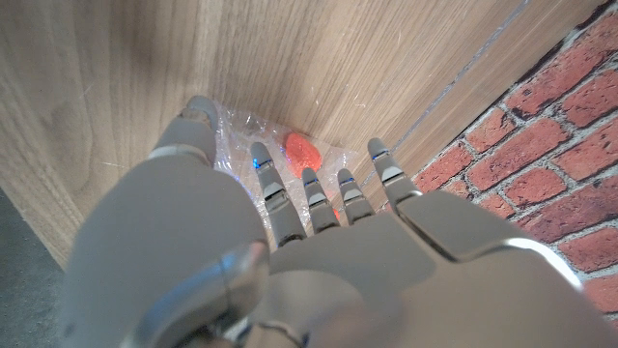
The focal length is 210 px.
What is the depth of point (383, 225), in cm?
7.1
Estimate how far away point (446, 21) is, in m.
0.223
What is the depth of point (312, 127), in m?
0.247
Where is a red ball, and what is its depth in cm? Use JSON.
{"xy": [301, 150], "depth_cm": 22.7}
